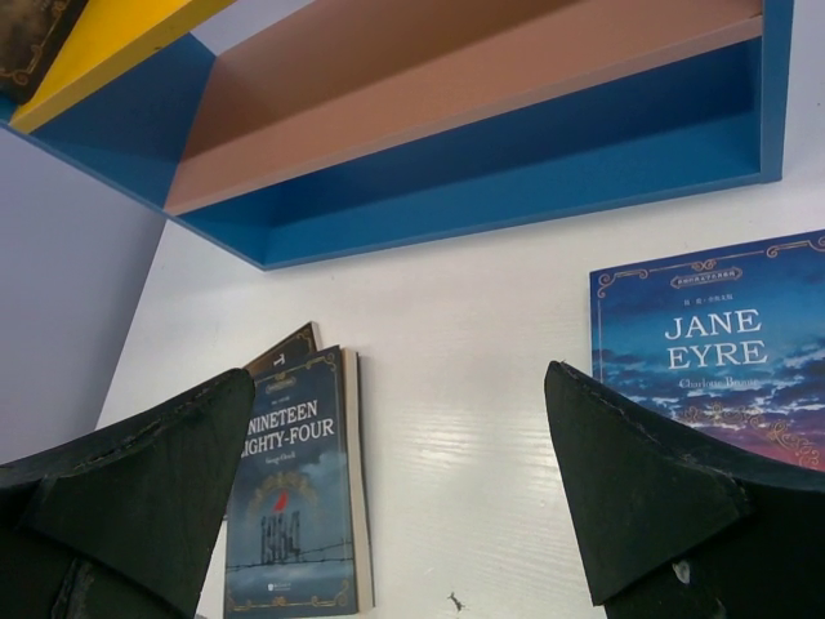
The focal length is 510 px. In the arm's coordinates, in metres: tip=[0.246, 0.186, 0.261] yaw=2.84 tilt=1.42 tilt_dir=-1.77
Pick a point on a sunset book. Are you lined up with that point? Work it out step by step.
Sunset book: at (709, 335)
Going straight down, the gripper lands at: (611, 492)
Gap right in the image ≈ 0.079 m
Gap up in the image ≈ 0.075 m
Image right, in the arm's axes = (cos(yaw), sin(yaw)) = (cos(2.84), sin(2.84)) = (-0.955, 0.297)
Image up, in the arm's axes = (-sin(yaw), cos(yaw)) = (-0.297, -0.955)
Move = gap right × image right + gap up × image up = 0.079 × (-0.955, 0.297) + 0.075 × (-0.297, -0.955) = (-0.098, -0.048) m
New position = tip + move = (0.246, 0.186) + (-0.098, -0.048) = (0.148, 0.138) m
Length of the move = √((-0.098)² + (-0.048)²) = 0.109 m
Lined up (within 0.02 m)? 0.109 ≥ 0.02, so no
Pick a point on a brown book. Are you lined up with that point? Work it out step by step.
Brown book: at (35, 26)
Going straight down, the gripper lands at: (611, 492)
Gap right in the image ≈ -0.261 m
Gap up in the image ≈ 0.303 m
Image right, in the arm's axes = (cos(yaw), sin(yaw)) = (cos(2.84), sin(2.84)) = (-0.955, 0.297)
Image up, in the arm's axes = (-sin(yaw), cos(yaw)) = (-0.297, -0.955)
Move = gap right × image right + gap up × image up = -0.261 × (-0.955, 0.297) + 0.303 × (-0.297, -0.955) = (0.159, -0.367) m
New position = tip + move = (0.246, 0.186) + (0.159, -0.367) = (0.405, -0.181) m
Length of the move = √(0.159² + (-0.367)²) = 0.400 m
Lined up (within 0.02 m)? 0.400 ≥ 0.02, so no
